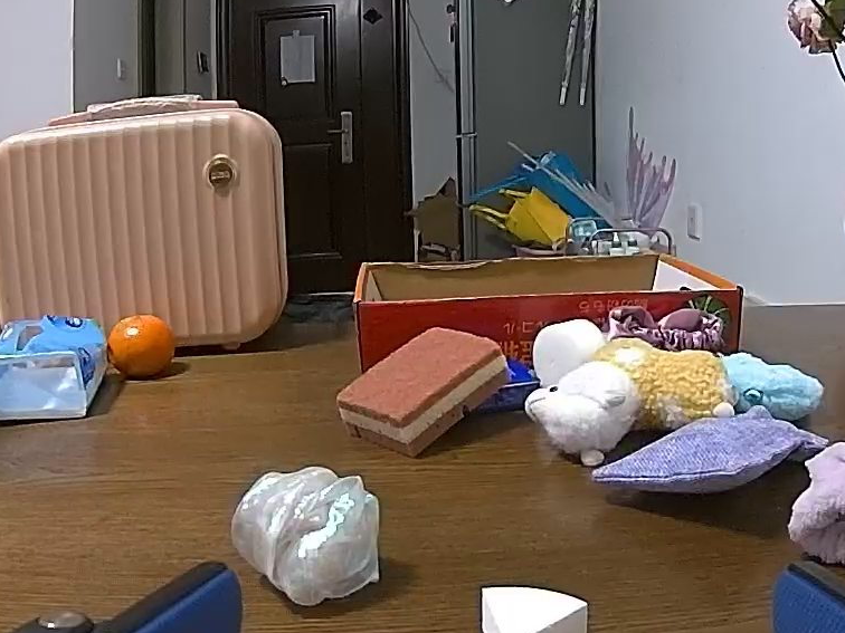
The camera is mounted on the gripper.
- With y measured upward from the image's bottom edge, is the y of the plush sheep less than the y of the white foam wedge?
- no
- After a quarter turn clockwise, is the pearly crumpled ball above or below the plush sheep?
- above
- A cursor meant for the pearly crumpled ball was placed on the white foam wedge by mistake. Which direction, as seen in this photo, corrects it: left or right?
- left
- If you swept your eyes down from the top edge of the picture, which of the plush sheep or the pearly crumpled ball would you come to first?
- the plush sheep
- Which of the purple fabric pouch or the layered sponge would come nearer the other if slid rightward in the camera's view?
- the layered sponge
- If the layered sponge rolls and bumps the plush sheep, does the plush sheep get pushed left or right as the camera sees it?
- right
